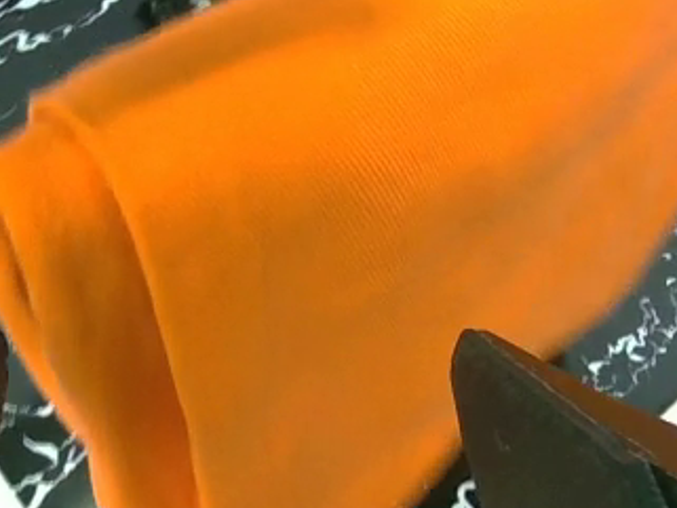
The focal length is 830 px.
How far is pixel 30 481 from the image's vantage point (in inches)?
16.45

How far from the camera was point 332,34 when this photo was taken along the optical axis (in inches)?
6.15

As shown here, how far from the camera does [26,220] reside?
12.2 centimetres

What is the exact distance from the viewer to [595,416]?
105mm

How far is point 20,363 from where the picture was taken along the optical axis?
0.449 meters

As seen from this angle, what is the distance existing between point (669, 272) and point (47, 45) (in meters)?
0.431

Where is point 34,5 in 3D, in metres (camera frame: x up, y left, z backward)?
(0.185, 0.225, -0.586)

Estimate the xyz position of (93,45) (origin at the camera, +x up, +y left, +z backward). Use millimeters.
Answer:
(148, 174, -568)

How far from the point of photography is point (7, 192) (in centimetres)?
12.2

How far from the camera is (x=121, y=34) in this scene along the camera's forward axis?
57.3cm

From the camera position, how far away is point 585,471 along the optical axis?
99mm

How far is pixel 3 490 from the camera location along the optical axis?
41.5 cm

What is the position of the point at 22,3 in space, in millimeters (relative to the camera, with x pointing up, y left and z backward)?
(187, 235, -587)
